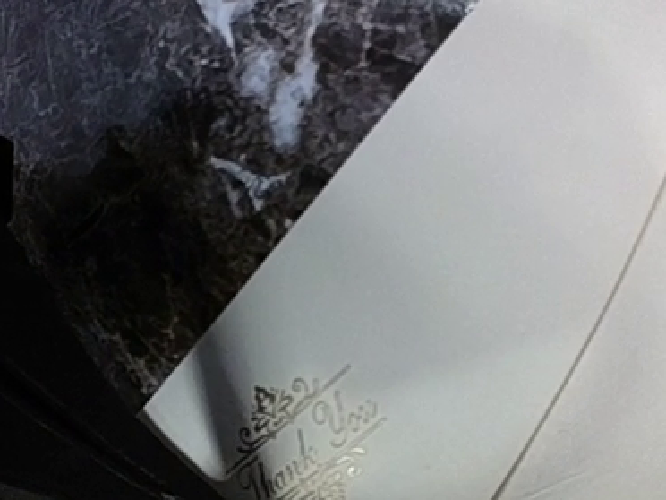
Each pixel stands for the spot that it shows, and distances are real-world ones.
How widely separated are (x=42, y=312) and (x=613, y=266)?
0.264ft

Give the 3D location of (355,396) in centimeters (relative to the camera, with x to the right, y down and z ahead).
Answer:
(0.3, 2.2, 9.0)

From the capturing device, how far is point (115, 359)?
126 millimetres

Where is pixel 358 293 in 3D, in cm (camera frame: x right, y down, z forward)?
(0.4, 0.6, 9.0)

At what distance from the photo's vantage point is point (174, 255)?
11.3cm

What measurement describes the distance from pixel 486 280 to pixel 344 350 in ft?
0.08

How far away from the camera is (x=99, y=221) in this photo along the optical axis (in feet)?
0.42

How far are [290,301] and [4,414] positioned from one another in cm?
4.7

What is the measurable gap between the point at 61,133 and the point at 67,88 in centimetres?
1.1

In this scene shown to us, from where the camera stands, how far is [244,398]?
0.10 meters

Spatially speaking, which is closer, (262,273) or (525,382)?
(525,382)

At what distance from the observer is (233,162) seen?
0.10m

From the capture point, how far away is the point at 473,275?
0.261 feet

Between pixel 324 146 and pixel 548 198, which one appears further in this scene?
pixel 324 146

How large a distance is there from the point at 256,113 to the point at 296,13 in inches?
0.71

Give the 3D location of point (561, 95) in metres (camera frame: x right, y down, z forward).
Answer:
(0.029, -0.019, 0.072)

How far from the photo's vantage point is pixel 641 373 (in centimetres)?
6.6

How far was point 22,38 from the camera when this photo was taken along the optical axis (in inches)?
5.86

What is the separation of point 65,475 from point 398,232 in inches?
2.33

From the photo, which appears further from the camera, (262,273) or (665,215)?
(262,273)

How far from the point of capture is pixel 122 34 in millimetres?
122
